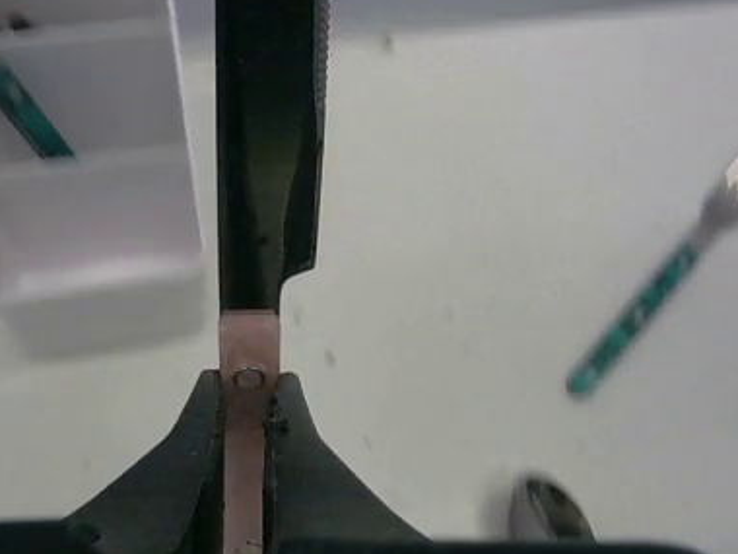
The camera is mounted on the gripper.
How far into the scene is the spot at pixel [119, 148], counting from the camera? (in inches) 14.4
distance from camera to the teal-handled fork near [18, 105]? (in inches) 12.2
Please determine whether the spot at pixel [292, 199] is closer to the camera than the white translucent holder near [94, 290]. Yep
